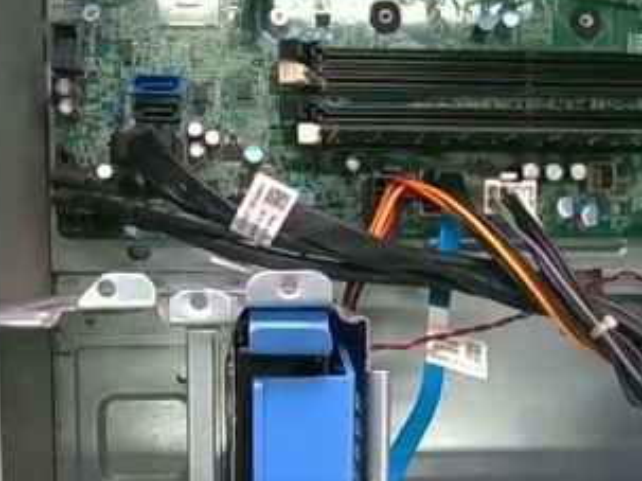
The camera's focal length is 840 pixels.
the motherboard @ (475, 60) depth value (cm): 31.3
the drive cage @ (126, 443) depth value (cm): 31.6
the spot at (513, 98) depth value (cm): 31.6
